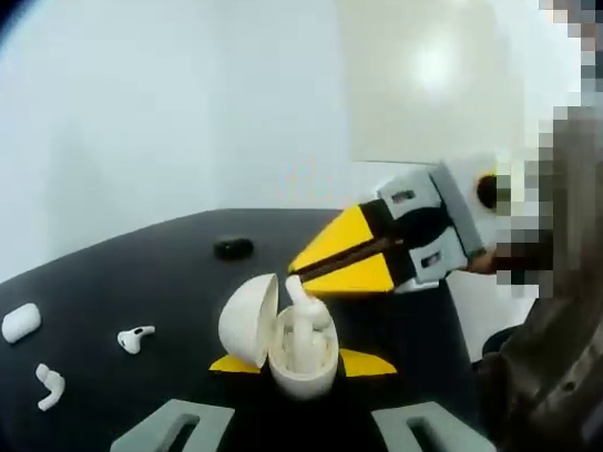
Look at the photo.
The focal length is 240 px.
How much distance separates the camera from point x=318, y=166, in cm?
From the viewpoint of this photo, point x=318, y=166 is 74.2 cm away.
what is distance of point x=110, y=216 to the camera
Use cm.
From where the picture was taken, point x=110, y=216 is about 47.1 cm away.
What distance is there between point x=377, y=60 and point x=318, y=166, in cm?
The straight-line distance between point x=377, y=60 and point x=318, y=166 is 41.9 cm.
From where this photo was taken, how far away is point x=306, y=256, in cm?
In camera coordinates, point x=306, y=256 has a depth of 11.5 cm.
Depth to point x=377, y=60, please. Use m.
The estimated depth of point x=377, y=60 from the camera is 0.584 m.
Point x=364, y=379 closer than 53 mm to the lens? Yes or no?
no
